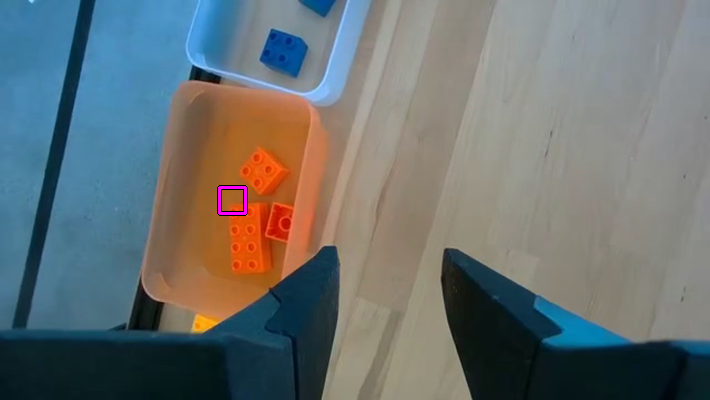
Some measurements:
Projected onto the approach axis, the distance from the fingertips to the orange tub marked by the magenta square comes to 24.3 centimetres.
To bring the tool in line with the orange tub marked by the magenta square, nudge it left.
